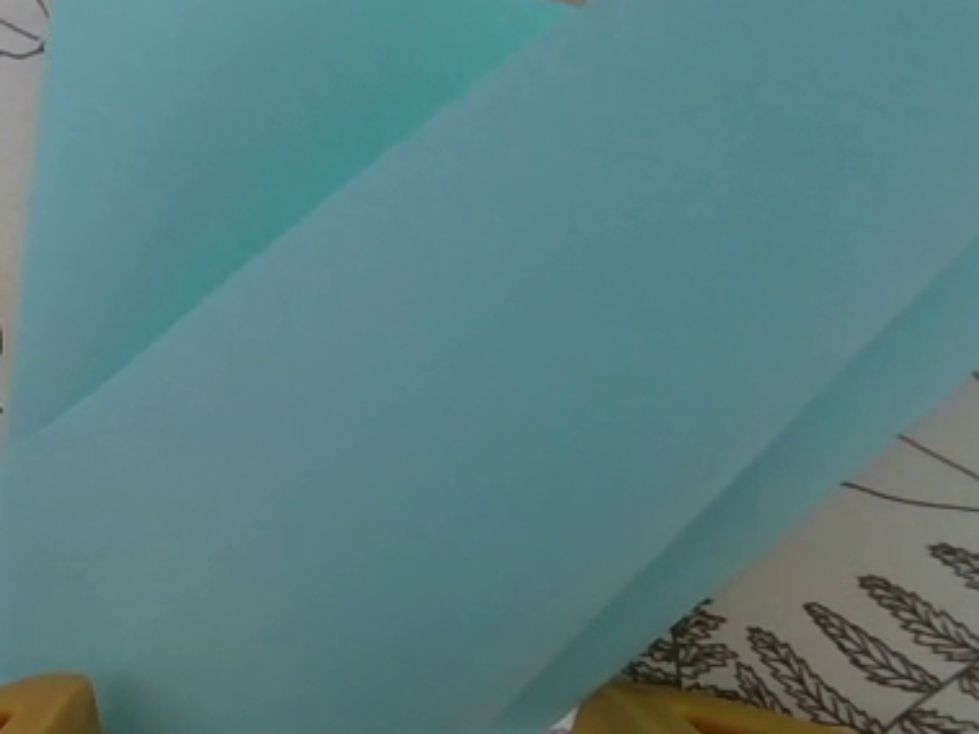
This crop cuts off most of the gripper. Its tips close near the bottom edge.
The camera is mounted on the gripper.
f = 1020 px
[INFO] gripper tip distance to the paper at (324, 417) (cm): 3.0
